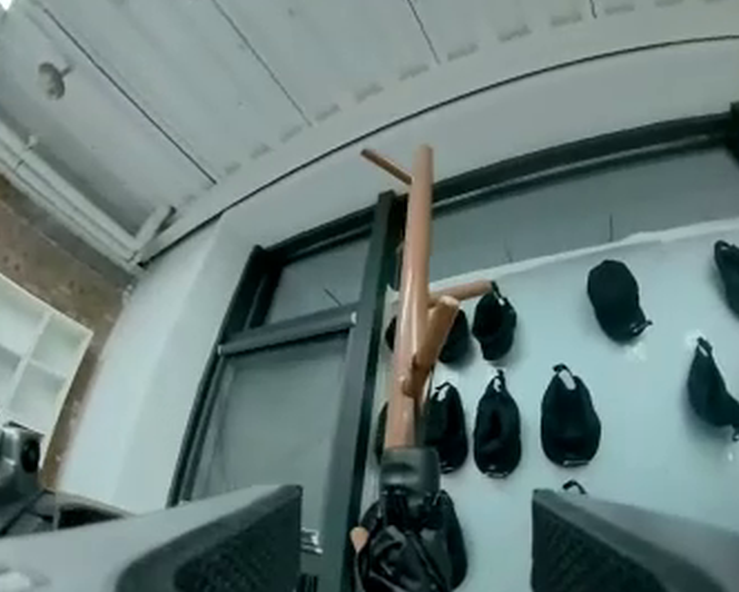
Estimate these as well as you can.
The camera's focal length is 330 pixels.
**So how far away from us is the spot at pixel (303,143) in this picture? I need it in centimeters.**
167.1 centimeters

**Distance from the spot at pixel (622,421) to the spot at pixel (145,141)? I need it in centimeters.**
260.7 centimeters

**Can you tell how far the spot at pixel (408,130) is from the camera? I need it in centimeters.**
135.1 centimeters

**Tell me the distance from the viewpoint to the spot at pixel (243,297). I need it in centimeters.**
186.2 centimeters

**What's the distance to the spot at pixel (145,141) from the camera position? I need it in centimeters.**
182.0 centimeters

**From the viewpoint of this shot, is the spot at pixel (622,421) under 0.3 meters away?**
Nope

